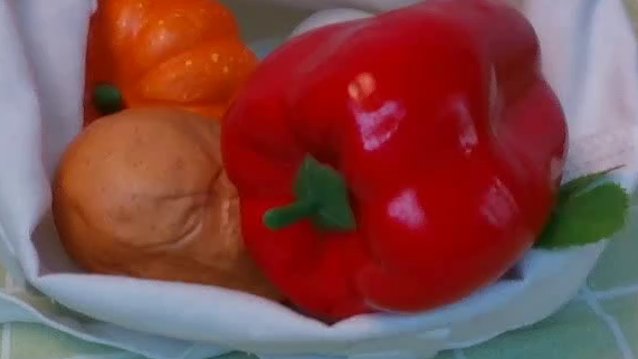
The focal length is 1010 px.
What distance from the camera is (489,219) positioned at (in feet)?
0.76

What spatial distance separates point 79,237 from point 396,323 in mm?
90

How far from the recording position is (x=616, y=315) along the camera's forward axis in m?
0.31

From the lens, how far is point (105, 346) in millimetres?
299

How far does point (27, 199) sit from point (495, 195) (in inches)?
4.72

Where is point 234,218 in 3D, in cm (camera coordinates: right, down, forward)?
(-2.3, 1.0, 27.4)

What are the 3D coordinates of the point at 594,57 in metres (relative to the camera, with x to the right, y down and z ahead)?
(0.075, -0.033, 0.296)

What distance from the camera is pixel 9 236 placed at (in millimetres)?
259

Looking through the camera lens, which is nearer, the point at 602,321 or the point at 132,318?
the point at 132,318

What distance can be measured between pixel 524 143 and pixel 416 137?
3.2 centimetres

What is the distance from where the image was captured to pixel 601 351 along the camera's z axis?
29.6 cm

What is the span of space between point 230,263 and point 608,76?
115mm

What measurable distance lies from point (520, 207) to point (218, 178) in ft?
0.27

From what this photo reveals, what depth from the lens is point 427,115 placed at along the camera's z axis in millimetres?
228

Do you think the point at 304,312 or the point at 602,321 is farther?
the point at 602,321

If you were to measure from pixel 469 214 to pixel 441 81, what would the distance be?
0.03 meters

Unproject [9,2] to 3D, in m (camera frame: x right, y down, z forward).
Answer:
(-0.088, -0.051, 0.287)

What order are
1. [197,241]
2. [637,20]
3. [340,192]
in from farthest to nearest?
[637,20]
[197,241]
[340,192]

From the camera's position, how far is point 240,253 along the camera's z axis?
0.28 m

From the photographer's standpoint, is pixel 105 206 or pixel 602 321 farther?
pixel 602 321

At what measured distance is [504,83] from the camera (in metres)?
0.25

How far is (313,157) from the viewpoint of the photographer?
24.0 centimetres

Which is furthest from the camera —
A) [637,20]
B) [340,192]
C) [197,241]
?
[637,20]
